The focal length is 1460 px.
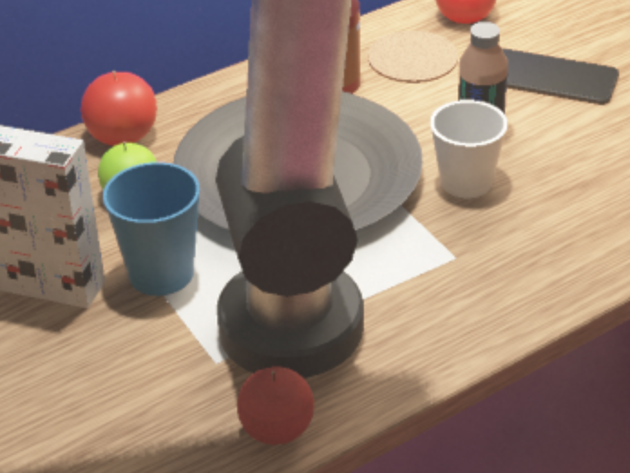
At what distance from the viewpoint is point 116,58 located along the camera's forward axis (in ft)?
5.989

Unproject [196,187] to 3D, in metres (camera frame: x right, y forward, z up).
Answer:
(-0.109, 1.348, 0.045)

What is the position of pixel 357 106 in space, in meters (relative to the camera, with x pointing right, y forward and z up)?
(0.046, 1.579, 0.141)

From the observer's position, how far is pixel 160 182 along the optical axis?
4.550ft

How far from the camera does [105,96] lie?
152.2cm

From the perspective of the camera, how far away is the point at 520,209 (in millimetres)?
1469

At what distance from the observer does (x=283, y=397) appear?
120.7 cm

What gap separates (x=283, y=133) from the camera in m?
1.159

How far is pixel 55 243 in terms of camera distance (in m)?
1.334

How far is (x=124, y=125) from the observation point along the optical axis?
5.006 feet

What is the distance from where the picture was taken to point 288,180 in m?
1.187
